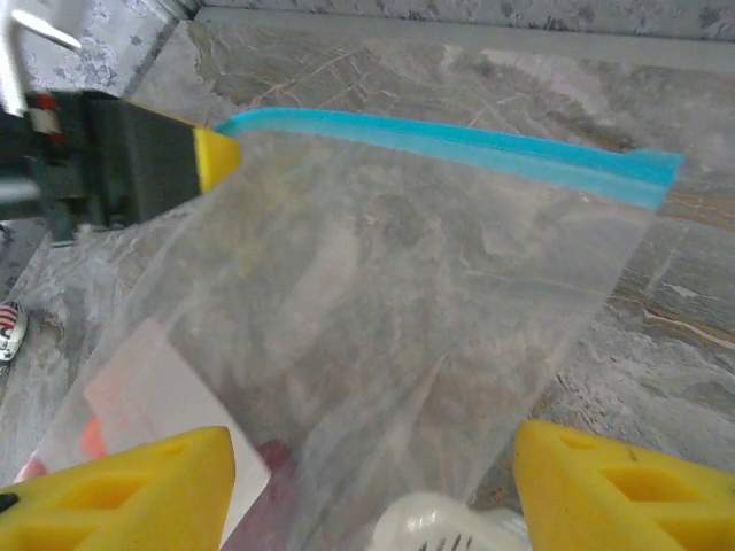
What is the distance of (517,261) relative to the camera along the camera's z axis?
23.2cm

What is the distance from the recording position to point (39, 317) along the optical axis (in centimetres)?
46.2

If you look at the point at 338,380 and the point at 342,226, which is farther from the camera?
the point at 342,226

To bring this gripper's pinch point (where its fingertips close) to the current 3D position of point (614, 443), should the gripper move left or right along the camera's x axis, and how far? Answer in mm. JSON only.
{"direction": "right", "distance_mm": 42}

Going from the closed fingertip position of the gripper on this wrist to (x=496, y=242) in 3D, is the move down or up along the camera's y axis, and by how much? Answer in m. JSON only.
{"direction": "up", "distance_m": 0.053}

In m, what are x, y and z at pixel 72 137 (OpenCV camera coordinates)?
(-0.131, -0.061, 0.196)

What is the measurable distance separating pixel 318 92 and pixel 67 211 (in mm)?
221

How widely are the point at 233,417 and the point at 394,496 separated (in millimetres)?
123

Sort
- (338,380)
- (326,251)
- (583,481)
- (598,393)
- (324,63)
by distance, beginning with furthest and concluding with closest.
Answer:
(324,63) > (326,251) > (338,380) > (598,393) > (583,481)

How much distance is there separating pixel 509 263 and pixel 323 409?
0.132 metres

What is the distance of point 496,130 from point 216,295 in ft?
0.745

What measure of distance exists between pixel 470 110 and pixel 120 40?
49.9 cm

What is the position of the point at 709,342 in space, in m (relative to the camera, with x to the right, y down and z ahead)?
(0.138, 0.027, 0.180)

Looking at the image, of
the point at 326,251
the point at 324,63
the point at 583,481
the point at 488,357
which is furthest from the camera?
the point at 324,63

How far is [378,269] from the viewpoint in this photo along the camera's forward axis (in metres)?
0.273

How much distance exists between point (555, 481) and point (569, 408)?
0.137 m

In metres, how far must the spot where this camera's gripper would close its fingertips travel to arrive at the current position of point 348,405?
0.163

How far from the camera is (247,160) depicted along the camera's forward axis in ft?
1.231

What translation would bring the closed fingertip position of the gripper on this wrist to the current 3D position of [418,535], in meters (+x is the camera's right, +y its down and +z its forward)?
(0.014, 0.043, 0.042)

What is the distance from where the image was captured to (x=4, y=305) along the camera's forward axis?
0.449 metres

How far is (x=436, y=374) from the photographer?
23.2 cm

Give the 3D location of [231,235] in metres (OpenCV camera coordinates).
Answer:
(-0.108, -0.032, 0.352)

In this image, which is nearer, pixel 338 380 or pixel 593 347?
pixel 593 347

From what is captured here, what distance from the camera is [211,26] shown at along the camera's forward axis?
490mm

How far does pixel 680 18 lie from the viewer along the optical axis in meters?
0.236

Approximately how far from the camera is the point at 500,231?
0.793 feet

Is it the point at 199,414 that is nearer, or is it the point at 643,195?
the point at 643,195
